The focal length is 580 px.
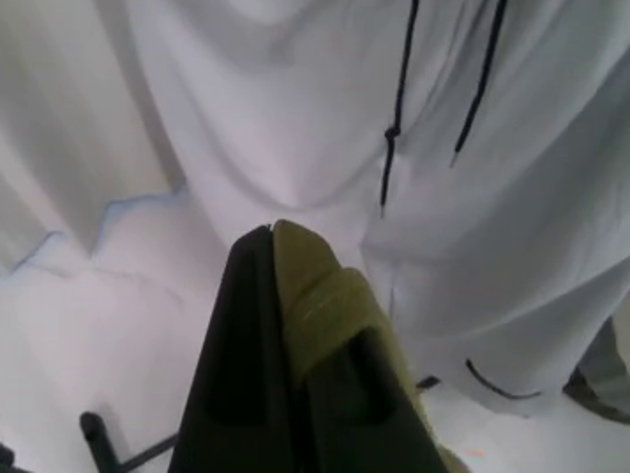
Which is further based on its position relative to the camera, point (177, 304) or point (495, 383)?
point (177, 304)

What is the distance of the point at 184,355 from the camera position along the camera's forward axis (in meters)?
1.149

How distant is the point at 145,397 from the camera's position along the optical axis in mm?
1110

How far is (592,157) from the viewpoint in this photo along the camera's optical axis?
0.383 meters

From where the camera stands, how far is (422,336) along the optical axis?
747 mm

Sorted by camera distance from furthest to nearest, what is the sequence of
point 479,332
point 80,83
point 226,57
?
point 80,83, point 479,332, point 226,57

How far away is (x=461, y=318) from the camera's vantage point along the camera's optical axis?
2.120 ft

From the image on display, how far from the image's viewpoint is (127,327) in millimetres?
1189

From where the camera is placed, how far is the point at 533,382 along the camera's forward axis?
0.685 m

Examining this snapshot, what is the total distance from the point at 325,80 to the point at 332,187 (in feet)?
0.369

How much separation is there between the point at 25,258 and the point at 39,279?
0.224 feet

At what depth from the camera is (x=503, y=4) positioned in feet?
1.044

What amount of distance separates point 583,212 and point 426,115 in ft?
0.399

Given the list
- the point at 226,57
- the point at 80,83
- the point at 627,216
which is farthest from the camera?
the point at 80,83

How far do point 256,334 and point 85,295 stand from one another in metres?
1.261

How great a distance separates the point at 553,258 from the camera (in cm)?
46.5

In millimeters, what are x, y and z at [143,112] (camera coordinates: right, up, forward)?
(-336, 244, 1103)

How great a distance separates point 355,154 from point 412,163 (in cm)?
5.1

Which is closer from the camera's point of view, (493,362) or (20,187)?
(493,362)

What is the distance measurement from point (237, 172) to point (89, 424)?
0.730 meters

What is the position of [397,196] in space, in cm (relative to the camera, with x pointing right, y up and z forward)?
(6.7, 3.2, 50.0)

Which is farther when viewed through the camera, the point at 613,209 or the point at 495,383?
the point at 495,383

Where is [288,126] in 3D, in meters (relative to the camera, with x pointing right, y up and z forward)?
(-0.024, 0.095, 0.505)
